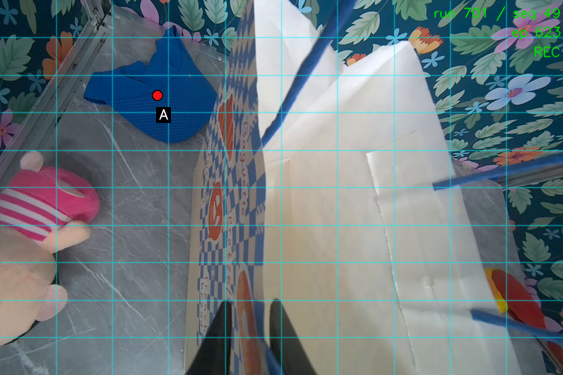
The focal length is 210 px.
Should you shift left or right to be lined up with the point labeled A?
I'm going with left.
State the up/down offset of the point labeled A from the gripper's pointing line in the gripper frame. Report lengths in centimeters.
The point labeled A is 6.4 cm up.
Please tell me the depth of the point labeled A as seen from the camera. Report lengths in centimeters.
It's 34.3 cm away.
